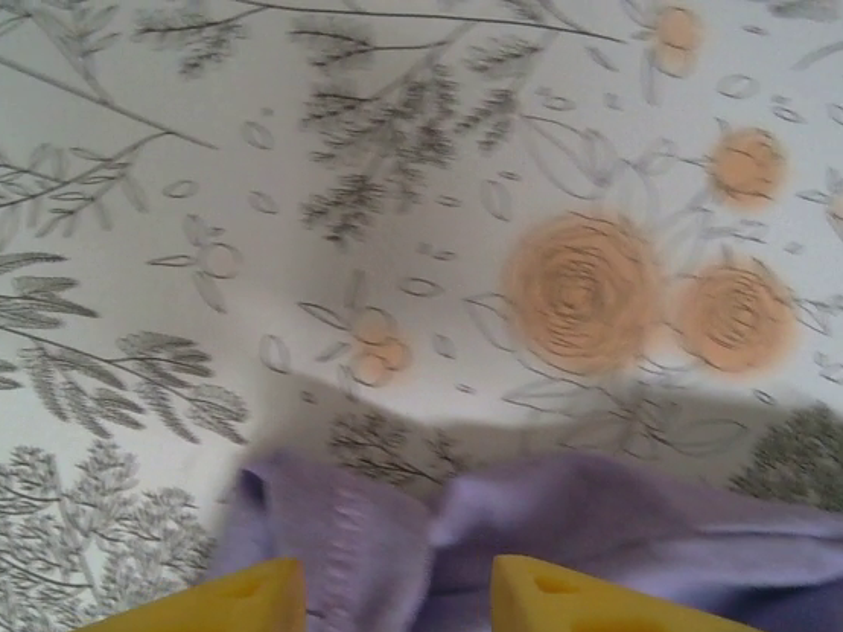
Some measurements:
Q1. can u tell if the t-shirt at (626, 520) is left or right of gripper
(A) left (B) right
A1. B

